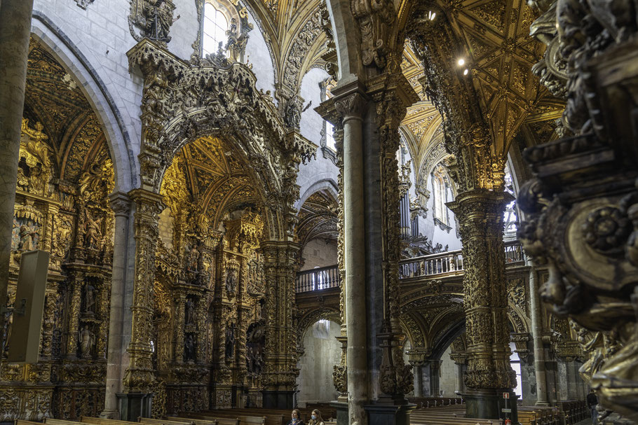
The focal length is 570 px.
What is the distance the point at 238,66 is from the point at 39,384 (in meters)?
10.2

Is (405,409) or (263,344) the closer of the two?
(405,409)

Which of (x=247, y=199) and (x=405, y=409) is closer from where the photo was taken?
(x=405, y=409)

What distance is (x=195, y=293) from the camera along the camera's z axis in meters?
20.5

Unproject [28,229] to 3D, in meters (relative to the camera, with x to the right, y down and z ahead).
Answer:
(-7.92, 0.46, 15.46)

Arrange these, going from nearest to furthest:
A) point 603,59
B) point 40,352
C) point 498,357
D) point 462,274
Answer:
point 603,59
point 498,357
point 40,352
point 462,274

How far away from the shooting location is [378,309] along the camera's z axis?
24.6ft

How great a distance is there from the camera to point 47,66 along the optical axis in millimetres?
14109

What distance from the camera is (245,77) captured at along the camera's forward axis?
1672cm

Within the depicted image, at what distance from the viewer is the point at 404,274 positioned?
23.6 m

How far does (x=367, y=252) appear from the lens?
7789 millimetres

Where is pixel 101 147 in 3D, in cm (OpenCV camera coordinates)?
(-663, -198, 1727)

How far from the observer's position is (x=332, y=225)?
28.2 meters

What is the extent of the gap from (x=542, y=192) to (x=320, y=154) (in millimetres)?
20742

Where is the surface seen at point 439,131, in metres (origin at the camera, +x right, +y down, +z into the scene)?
(6.04, -4.05, 28.50)

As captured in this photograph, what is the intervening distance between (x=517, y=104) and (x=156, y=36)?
30.6 ft

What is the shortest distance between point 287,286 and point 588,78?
16493mm

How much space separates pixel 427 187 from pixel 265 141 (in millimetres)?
14494

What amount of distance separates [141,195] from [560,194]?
40.3 feet

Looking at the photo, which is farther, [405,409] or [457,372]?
[457,372]

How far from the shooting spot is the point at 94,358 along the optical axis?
16.3m

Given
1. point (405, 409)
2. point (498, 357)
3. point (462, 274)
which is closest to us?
point (405, 409)

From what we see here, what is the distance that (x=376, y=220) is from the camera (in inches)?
310
